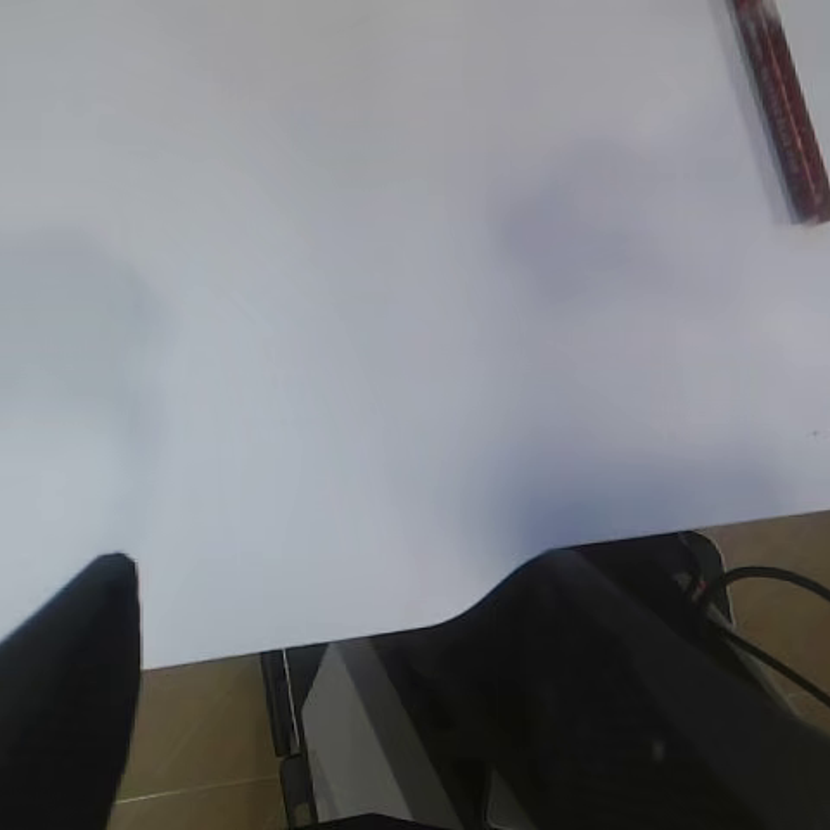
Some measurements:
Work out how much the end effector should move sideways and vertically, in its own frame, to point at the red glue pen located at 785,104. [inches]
Right: 7.5in, then up: 2.1in
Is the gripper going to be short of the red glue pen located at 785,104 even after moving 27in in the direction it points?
Nope
